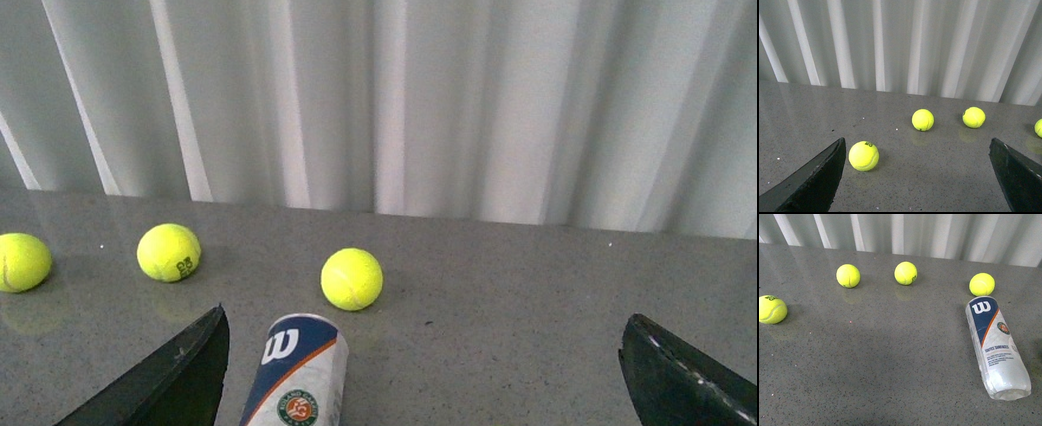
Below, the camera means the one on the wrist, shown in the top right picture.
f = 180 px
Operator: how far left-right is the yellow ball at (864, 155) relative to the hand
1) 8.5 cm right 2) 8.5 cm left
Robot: 2
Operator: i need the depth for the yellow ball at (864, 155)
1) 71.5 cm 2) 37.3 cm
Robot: 2
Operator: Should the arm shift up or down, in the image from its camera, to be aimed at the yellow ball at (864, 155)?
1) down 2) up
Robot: 1
